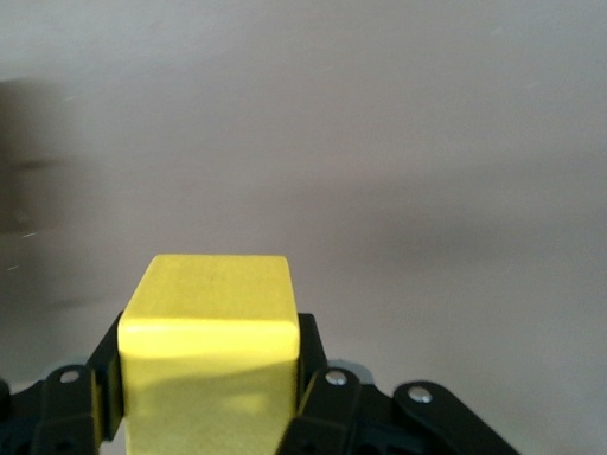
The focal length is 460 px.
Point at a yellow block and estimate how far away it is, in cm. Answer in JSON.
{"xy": [208, 329], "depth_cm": 13.0}
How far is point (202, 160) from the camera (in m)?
0.501
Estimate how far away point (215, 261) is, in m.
0.172
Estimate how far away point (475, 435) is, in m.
0.093
